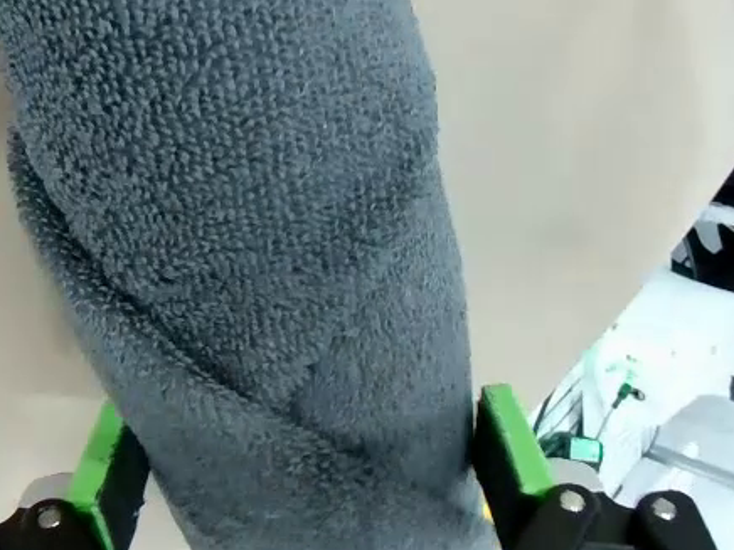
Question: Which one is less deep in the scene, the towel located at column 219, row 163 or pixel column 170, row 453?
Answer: towel located at column 219, row 163

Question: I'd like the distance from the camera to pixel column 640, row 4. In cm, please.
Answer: 31.7

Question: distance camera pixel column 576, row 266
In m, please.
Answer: 0.313

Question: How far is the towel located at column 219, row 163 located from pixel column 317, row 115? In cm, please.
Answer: 1.7

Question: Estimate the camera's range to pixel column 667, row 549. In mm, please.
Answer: 87

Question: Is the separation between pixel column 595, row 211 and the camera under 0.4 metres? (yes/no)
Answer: Yes

